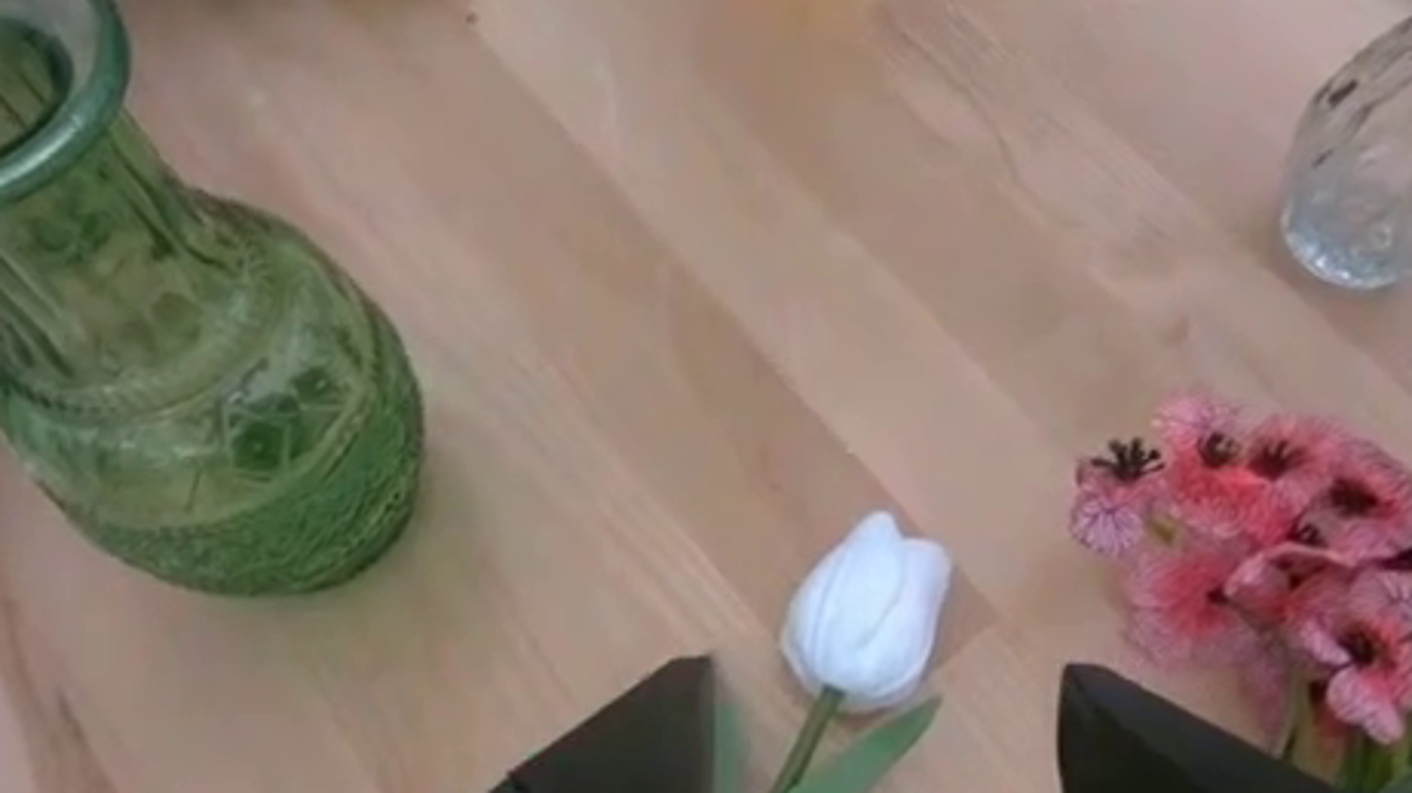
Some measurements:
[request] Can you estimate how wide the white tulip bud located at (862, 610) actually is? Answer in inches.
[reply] 1.3 in
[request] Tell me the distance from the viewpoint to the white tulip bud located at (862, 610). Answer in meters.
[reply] 0.220 m
